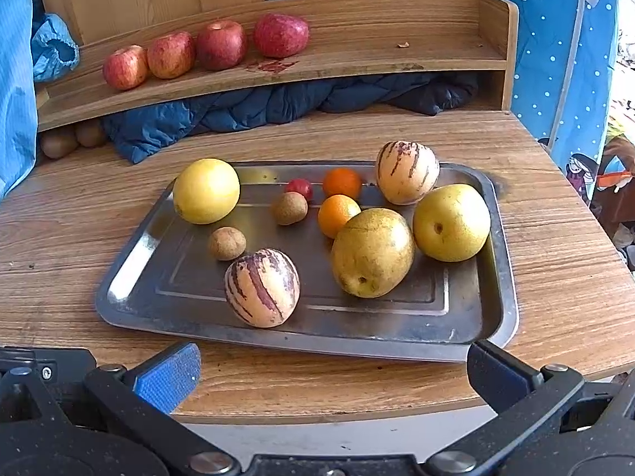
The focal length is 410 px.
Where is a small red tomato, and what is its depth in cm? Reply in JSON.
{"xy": [299, 185], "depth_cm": 35.5}
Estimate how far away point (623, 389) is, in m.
0.071
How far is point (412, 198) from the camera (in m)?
0.329
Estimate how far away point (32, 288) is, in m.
0.313
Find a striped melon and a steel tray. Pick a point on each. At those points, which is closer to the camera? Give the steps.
Striped melon: pixel (262, 285), depth: about 23.7 cm
Steel tray: pixel (164, 283), depth: about 30.7 cm
Compare the depths: 23.7 < 30.7
Closer to the camera: striped melon
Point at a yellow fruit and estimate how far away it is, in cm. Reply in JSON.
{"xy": [207, 188], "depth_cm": 32.7}
